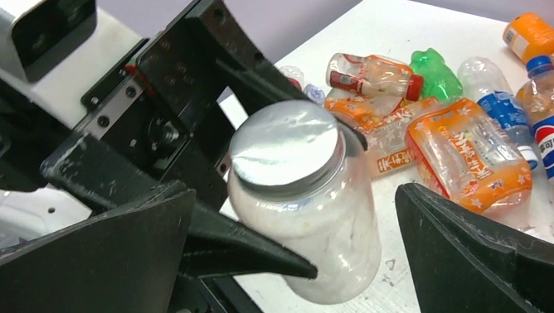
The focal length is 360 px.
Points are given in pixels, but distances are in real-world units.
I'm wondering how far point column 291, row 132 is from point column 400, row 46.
Roughly 637 millimeters.
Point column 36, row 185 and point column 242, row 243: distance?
183 millimeters or so.
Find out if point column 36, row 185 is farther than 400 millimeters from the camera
No.
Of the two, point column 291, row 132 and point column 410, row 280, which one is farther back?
Point column 410, row 280, I'd say.
